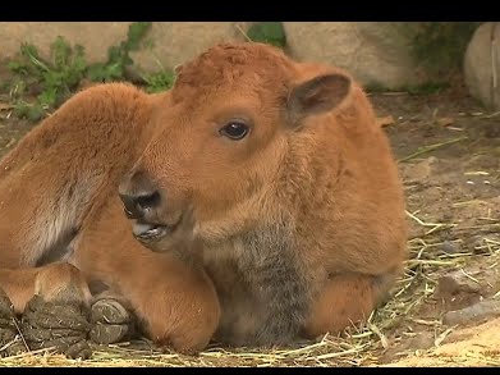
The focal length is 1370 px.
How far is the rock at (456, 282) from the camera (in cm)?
778.1
